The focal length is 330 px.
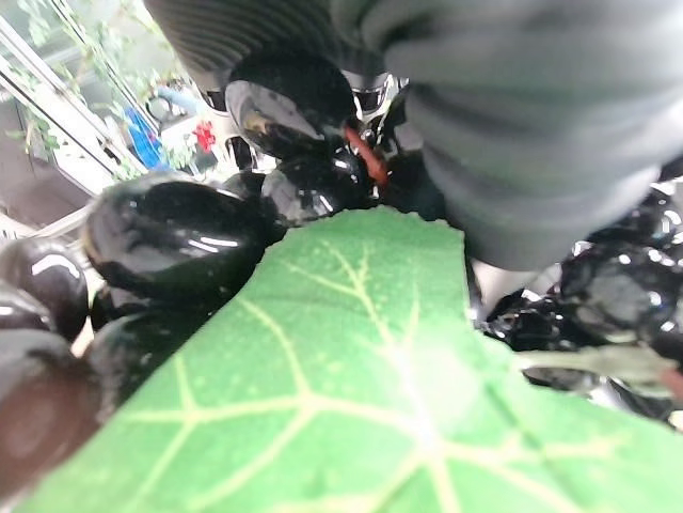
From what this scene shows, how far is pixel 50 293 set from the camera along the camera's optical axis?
70mm

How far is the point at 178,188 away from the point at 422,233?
0.053 m

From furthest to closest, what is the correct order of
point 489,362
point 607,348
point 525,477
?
point 607,348
point 489,362
point 525,477

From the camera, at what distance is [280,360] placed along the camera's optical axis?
0.155 ft

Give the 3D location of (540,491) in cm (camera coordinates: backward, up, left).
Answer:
(-3.8, -2.4, -2.2)

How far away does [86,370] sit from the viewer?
2.45 inches

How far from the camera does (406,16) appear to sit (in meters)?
0.042

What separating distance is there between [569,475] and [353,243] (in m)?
0.046

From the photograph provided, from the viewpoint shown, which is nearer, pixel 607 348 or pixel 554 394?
pixel 554 394

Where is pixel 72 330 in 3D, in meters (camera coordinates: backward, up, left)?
(-0.073, -0.012, 0.060)

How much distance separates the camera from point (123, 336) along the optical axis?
6.6 cm

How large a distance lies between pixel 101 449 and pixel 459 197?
0.066 meters

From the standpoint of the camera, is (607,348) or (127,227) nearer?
(127,227)

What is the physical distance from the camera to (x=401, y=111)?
80 mm

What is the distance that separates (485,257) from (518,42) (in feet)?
0.138

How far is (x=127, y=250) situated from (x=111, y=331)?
0.65 inches

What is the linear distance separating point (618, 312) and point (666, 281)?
1.3 cm

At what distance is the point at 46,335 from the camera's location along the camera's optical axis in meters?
0.061

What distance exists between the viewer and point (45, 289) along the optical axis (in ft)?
0.228

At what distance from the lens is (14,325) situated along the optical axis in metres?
0.067

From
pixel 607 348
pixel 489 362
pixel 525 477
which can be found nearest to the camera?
pixel 525 477

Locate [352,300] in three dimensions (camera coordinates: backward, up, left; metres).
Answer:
(-0.065, -0.005, -0.001)

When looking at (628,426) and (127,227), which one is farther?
(127,227)
